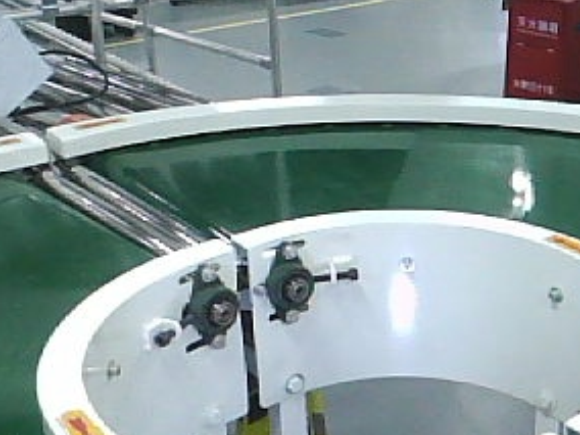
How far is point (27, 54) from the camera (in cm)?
197.4
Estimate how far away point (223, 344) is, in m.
1.215
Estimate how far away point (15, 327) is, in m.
1.099
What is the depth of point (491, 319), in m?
1.288
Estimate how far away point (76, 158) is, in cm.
160.3
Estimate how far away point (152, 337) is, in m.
1.115
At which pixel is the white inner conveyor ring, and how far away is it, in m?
(356, 374), 1.350 m
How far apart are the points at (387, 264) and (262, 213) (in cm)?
21.9
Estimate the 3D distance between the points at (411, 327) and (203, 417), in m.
0.295
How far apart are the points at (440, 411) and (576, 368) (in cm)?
115.5
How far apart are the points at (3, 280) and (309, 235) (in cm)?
37.2
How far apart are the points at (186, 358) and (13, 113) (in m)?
1.051
